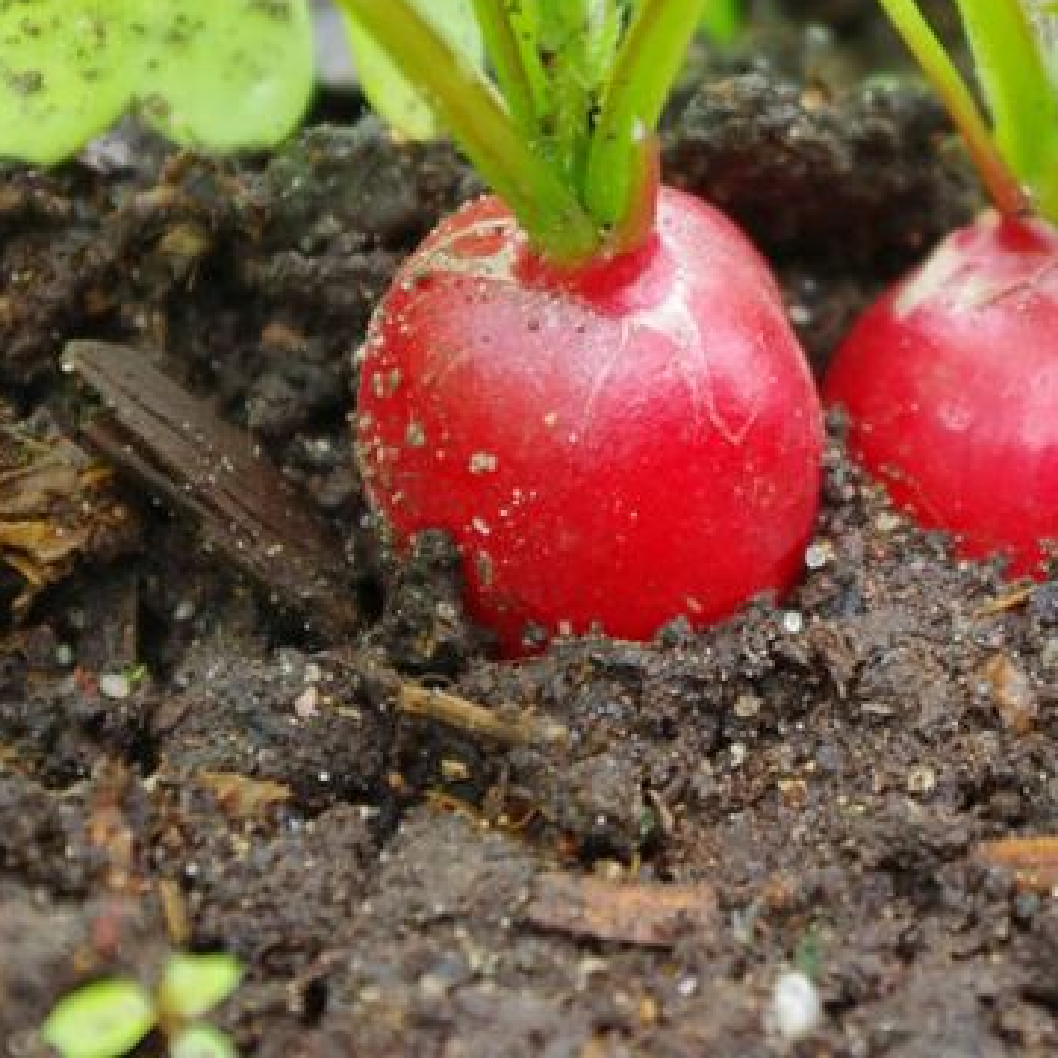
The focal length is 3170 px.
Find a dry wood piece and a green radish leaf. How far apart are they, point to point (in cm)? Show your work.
Dry wood piece: at (213, 484), depth ≈ 18.9 cm
Green radish leaf: at (110, 10), depth ≈ 18.7 cm
Offset across the image ≈ 2.9 cm
Depth offset = 18.9 - 18.7 = 0.2 cm
Distance = sqrt(offset across the image^2 + depth offset^2) = sqrt(2.9^2 + 0.2^2) = 2.9 cm
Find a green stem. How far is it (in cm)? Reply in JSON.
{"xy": [393, 22], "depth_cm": 17.3}
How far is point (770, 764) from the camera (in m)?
0.18
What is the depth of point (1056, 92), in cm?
19.6
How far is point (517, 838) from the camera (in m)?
0.18
